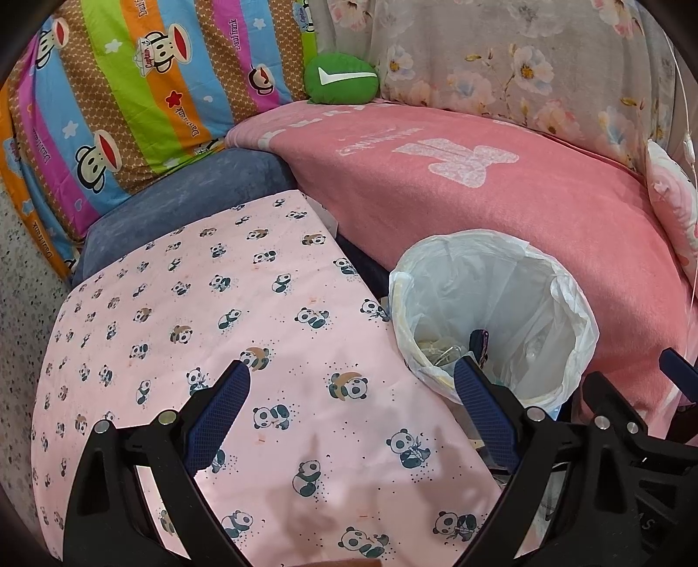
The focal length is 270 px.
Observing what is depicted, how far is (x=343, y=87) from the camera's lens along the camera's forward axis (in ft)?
3.27

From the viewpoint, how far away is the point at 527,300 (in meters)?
0.34

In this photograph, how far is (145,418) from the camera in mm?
205

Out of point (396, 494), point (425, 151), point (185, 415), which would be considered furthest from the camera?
point (425, 151)

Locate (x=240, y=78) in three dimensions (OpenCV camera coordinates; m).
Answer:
(-0.444, -0.833, 0.787)

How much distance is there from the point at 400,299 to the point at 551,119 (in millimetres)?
918

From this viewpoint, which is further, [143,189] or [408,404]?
[143,189]

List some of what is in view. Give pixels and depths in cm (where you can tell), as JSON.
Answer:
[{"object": "panda-print tablecloth", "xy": [196, 305], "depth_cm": 31.7}, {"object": "white plastic bag", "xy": [493, 314], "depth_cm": 40.3}, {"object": "striped monkey-print cover", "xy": [131, 87]}]

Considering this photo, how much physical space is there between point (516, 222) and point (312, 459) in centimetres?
38.7

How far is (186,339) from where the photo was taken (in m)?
0.28

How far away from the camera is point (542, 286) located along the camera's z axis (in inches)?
11.93

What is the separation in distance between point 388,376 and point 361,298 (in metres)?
0.10

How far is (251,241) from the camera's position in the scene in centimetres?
40.5

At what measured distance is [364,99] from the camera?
104.5cm

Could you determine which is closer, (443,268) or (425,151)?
(443,268)

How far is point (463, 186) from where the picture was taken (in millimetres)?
394

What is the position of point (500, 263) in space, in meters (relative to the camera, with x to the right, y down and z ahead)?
(0.220, -0.029, 0.349)

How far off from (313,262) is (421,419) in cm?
23.7
